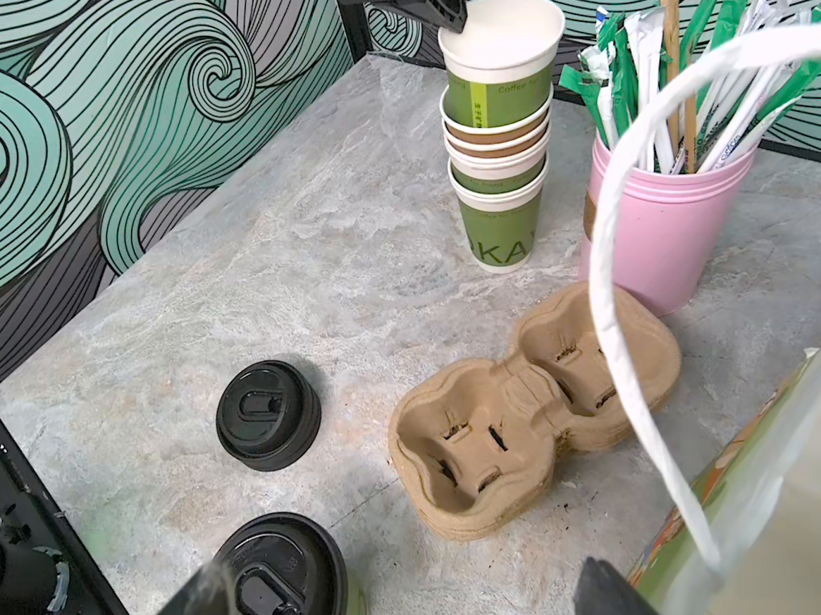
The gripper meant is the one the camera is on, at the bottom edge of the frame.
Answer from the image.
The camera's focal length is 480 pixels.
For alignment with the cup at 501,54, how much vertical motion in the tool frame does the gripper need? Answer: Up by 91 millimeters
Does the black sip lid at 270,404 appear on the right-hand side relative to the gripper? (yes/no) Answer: No
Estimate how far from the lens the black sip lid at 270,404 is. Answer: Around 420 millimeters
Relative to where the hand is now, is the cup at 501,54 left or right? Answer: Right
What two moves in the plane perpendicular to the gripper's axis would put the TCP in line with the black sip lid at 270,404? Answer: Left by 110 millimeters; down by 166 millimeters
